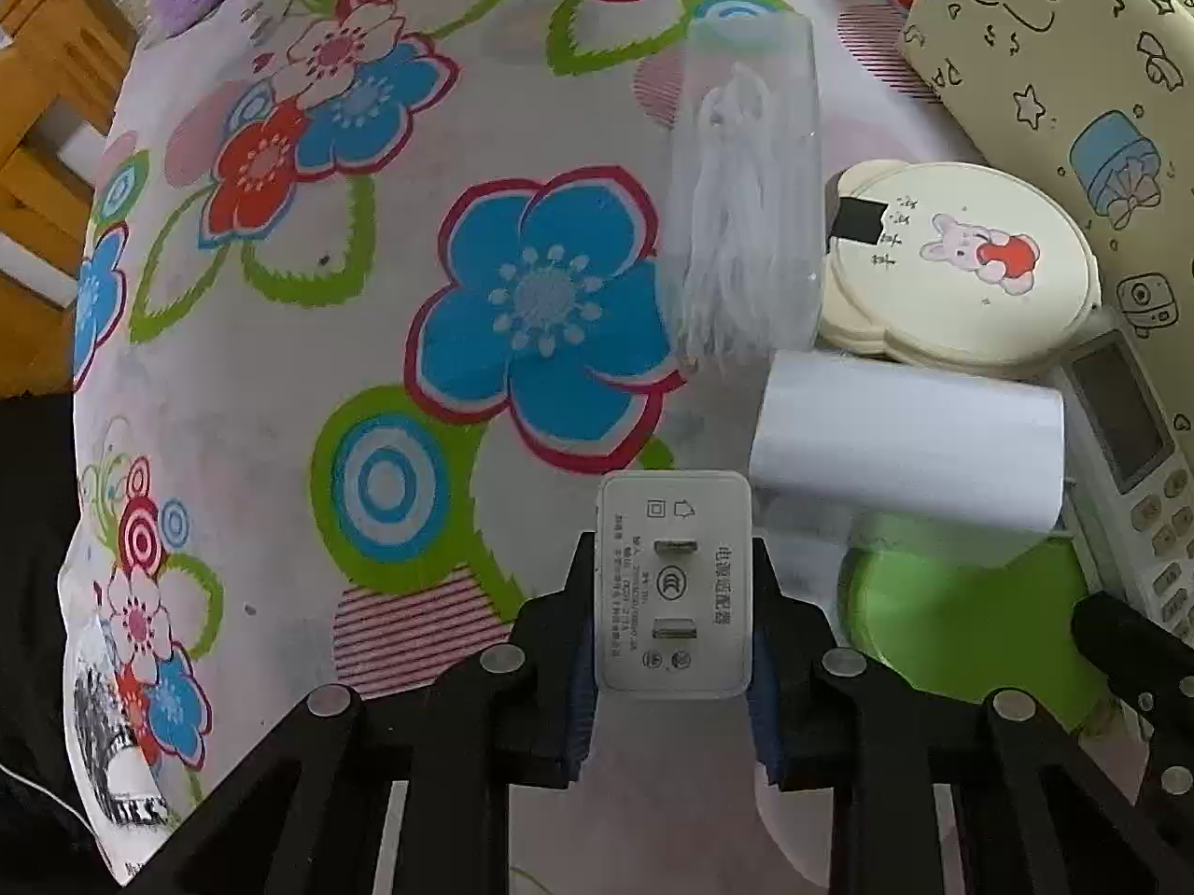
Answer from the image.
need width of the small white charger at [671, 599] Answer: About 26 millimetres, judging by the image.
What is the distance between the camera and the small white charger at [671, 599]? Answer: It's about 92 millimetres away.
